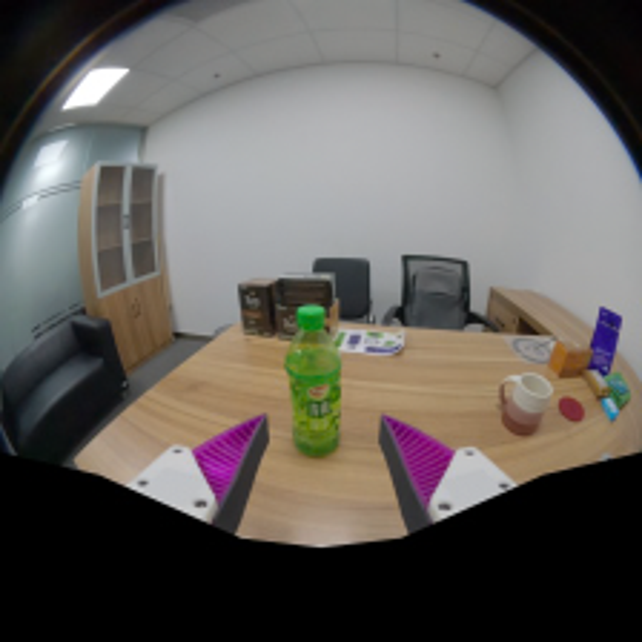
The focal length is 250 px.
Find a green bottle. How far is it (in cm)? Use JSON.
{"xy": [313, 362], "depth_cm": 24.3}
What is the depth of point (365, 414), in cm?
37.3
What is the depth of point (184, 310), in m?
2.350
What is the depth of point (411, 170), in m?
1.472
